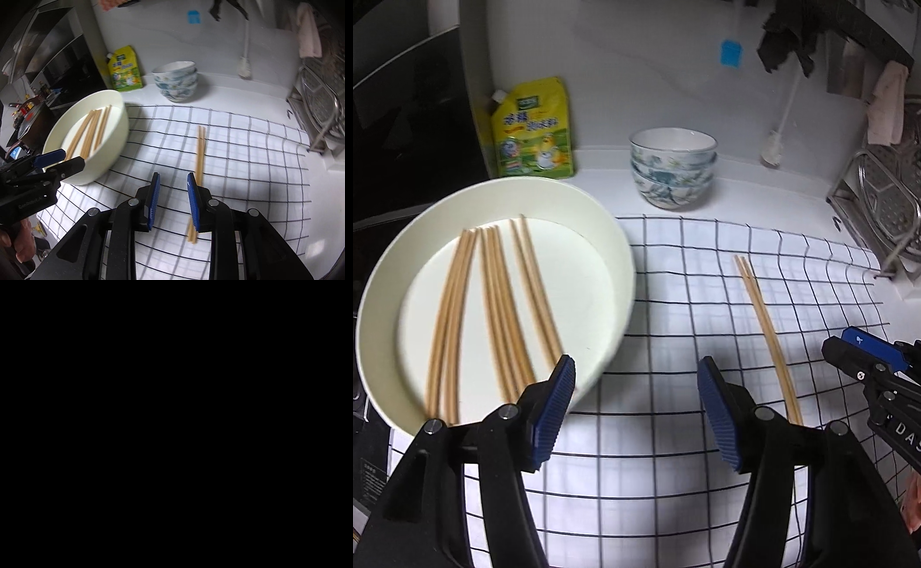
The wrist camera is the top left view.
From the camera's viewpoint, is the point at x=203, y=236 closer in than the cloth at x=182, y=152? yes
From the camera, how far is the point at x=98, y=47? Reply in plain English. Approximately 12.4 in.
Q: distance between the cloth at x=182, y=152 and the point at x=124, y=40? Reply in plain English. Looks like 16.8 in.
